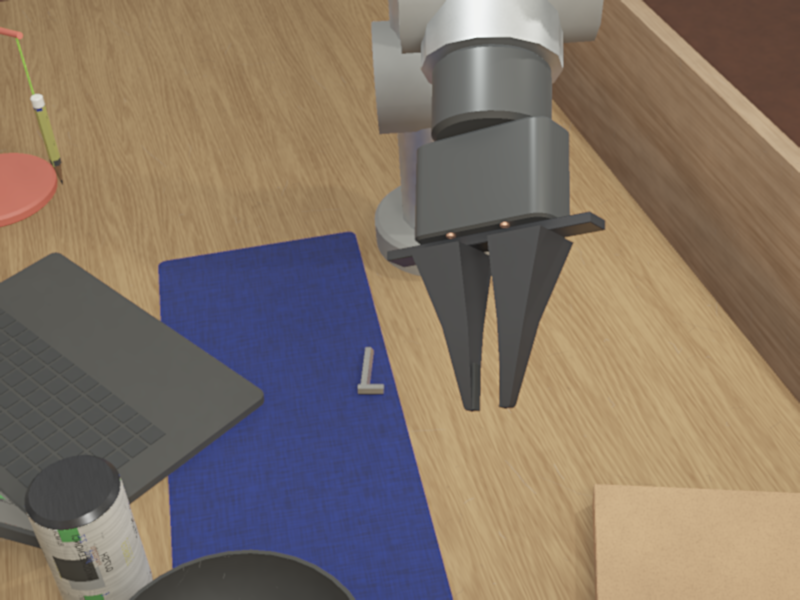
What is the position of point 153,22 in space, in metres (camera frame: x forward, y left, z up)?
(1.579, 0.339, 0.382)

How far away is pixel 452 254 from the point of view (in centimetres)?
60.8

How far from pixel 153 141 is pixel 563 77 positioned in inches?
20.32

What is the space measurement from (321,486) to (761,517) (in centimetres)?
34.3

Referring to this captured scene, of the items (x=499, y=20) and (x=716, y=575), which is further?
(x=716, y=575)

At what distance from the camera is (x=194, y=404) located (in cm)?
99.7

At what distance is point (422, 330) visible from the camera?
1074 mm

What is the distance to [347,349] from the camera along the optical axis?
1.056 meters

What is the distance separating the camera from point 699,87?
111.8 centimetres

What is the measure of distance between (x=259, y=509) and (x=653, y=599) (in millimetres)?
315

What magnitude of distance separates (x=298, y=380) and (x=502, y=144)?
18.74 inches

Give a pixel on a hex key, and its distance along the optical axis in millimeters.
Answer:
[366,375], 1017 millimeters

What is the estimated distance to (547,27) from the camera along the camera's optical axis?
617 mm

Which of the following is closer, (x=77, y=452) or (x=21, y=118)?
(x=77, y=452)

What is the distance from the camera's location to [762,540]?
2.765 ft

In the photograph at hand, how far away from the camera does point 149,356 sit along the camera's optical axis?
1.046 meters

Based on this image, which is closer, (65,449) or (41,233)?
(65,449)

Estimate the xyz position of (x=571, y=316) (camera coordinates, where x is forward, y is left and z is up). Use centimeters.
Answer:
(107.7, -16.1, -1.5)
